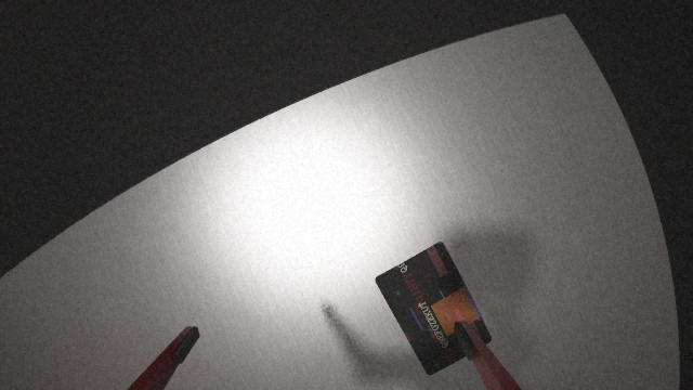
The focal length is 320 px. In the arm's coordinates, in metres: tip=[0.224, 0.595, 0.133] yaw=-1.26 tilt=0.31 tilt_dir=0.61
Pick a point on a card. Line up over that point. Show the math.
Card: at (431, 306)
Going straight down, the gripper lands at: (352, 280)
Gap right in the image ≈ 0.054 m
Gap up in the image ≈ -0.022 m
Image right, in the arm's axes = (cos(yaw), sin(yaw)) = (cos(-1.26), sin(-1.26)) = (0.306, -0.952)
Image up, in the arm's axes = (-sin(yaw), cos(yaw)) = (0.952, 0.306)
Move = gap right * image right + gap up * image up = 0.054 * (0.306, -0.952) + (-0.022) * (0.952, 0.306) = (-0.004, -0.058) m
Goal = tip + move = (0.224, 0.595) + (-0.004, -0.058) = (0.220, 0.537) m
Length of the move = sqrt((-0.004)^2 + (-0.058)^2) = 0.058 m
Lined up already (within 0.02 m)? 0.058 >= 0.02, so no
